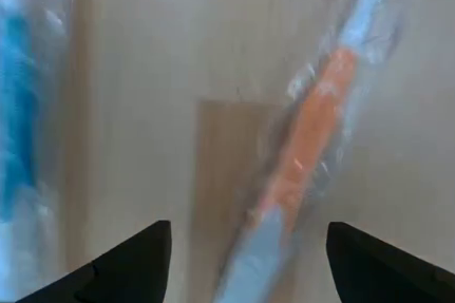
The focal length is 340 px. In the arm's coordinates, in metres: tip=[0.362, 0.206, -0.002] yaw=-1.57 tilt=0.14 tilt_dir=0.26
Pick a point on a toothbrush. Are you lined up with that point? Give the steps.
Toothbrush: pixel (263, 253)
Going straight down, the gripper lands at: (249, 227)
Gap right in the picture ~ 0.005 m
Gap up in the picture ~ -0.009 m
Picture right, in the arm's axes = (cos(yaw), sin(yaw)) = (cos(-1.57), sin(-1.57)) = (0.001, -1.000)
Picture up, in the arm's axes = (-sin(yaw), cos(yaw)) = (1.000, 0.001)
Move = gap right * picture right + gap up * picture up = 0.005 * (0.001, -1.000) + (-0.009) * (1.000, 0.001) = (-0.009, -0.005) m
New position = tip + move = (0.362, 0.206) + (-0.009, -0.005) = (0.353, 0.201) m
Length of the move = sqrt((-0.009)**2 + (-0.005)**2) = 0.010 m
Lined up (within 0.02 m)? 0.010 < 0.02, so yes
